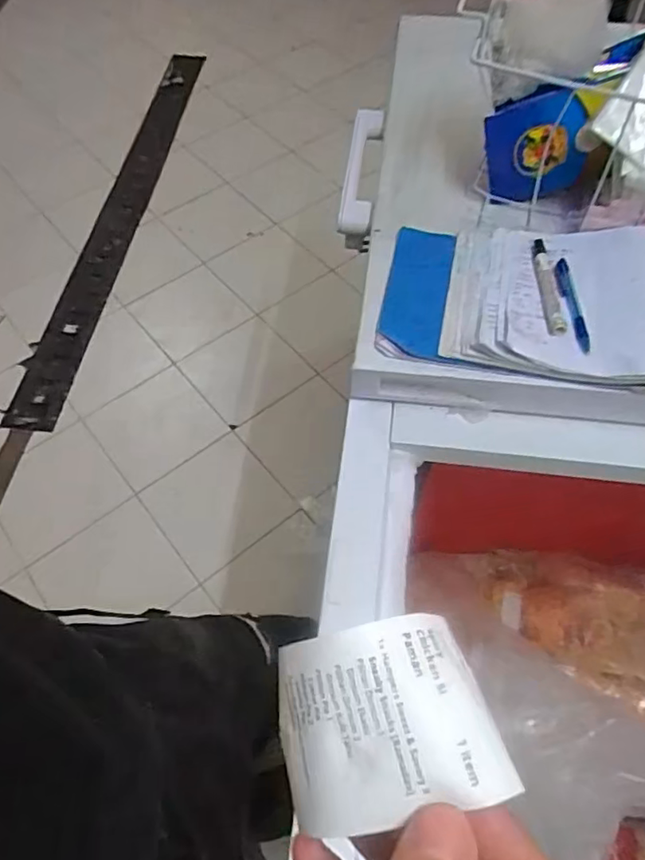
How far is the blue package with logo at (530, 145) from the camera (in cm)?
71.7
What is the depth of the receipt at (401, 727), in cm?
18.6
